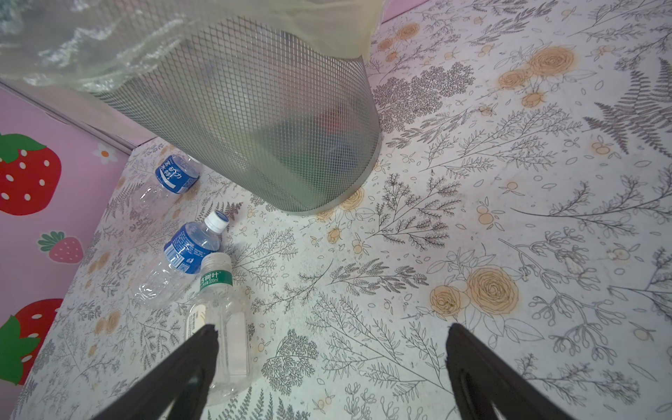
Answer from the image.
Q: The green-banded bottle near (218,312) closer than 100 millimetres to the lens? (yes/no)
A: No.
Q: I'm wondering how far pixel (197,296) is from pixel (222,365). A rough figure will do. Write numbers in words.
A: Ninety-one millimetres.
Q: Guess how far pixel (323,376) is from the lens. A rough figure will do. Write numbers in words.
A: Two hundred forty-seven millimetres.
